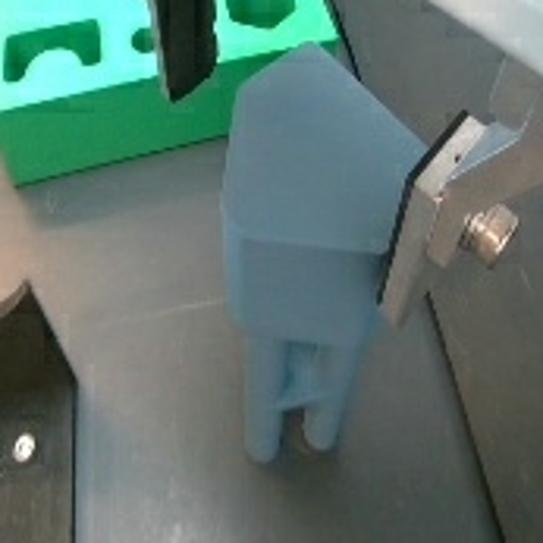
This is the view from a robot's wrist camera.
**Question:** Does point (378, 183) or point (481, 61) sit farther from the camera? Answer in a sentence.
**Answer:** When point (378, 183) and point (481, 61) are compared by camera distance, the farther is point (481, 61).

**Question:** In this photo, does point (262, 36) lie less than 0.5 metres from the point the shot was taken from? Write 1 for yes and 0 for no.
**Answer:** 1

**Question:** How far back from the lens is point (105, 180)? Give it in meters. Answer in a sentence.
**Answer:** Seen from the camera, point (105, 180) lies at a depth of 0.334 metres.

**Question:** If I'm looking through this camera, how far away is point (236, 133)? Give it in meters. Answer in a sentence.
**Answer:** The photo places point (236, 133) at a depth of 0.146 metres.

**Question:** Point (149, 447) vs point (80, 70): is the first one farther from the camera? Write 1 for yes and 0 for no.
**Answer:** 0

